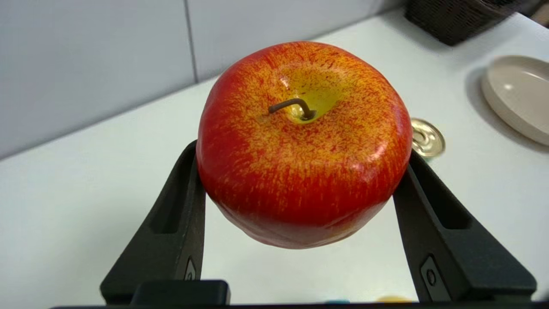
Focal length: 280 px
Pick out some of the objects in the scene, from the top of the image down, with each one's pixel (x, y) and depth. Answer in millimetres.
- dark brown woven basket: [452, 22], 536 mm
- beige plate: [516, 88], 515 mm
- metal can: [428, 142], 381 mm

